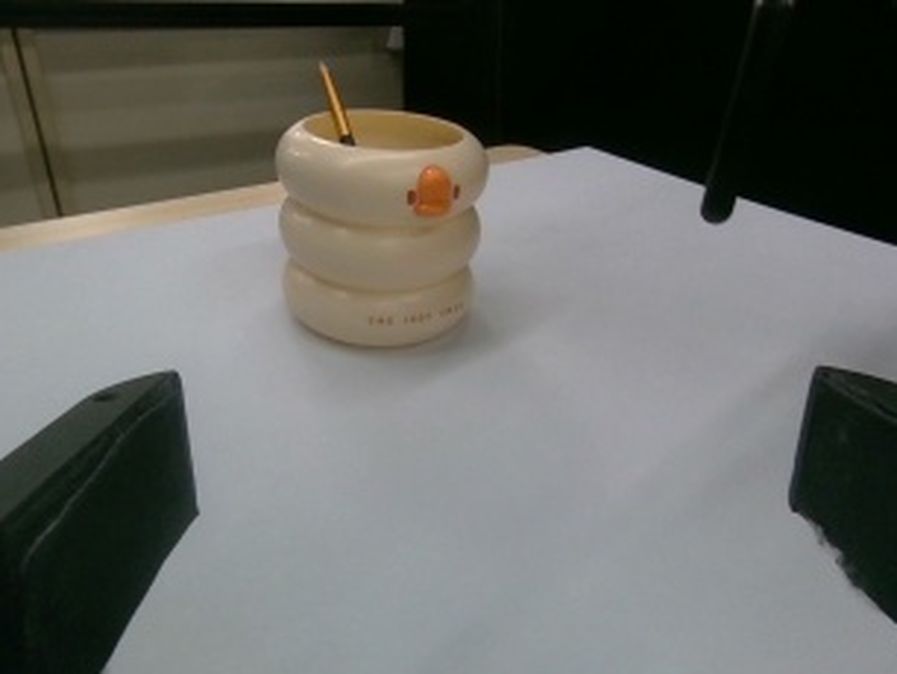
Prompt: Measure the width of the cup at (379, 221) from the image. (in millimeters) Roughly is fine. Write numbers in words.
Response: Ninety-six millimetres

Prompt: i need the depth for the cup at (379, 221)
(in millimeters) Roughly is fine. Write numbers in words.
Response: Two hundred eighty-one millimetres

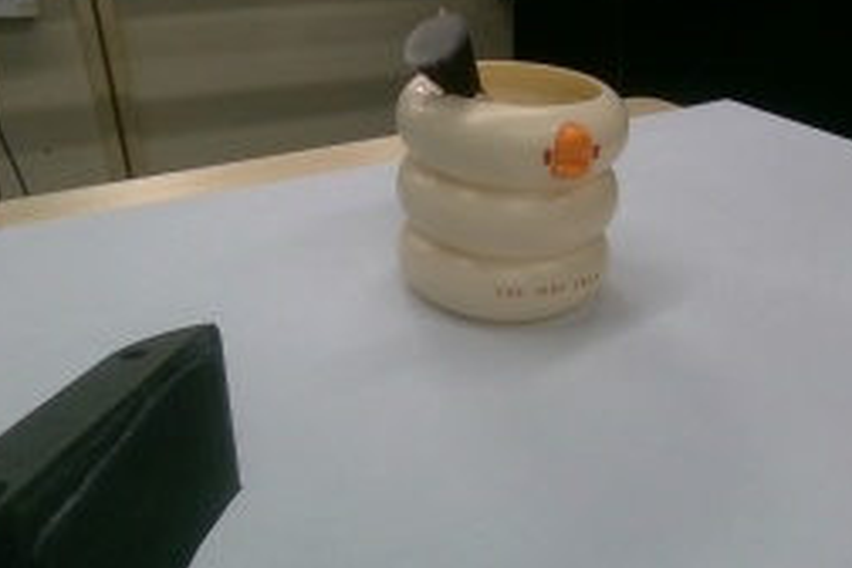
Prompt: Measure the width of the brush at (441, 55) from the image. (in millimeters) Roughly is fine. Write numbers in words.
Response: Twenty-three millimetres

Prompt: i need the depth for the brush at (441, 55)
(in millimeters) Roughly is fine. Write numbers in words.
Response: Two hundred eighty-two millimetres

